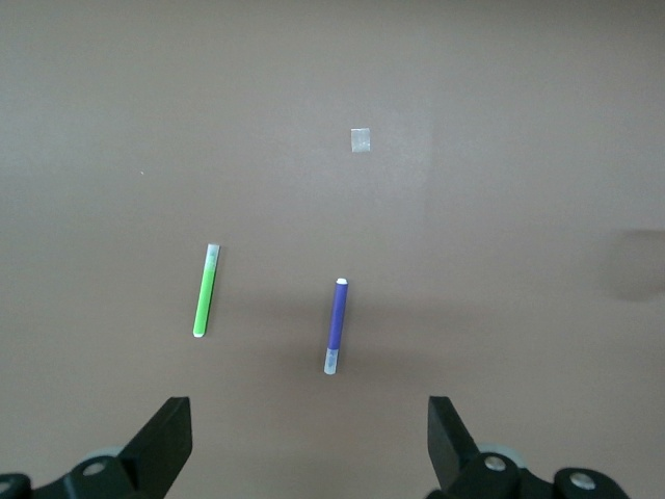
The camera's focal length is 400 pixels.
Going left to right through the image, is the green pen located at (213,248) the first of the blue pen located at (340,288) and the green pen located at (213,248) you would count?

yes

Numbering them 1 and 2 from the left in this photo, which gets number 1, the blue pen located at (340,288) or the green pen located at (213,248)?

the green pen

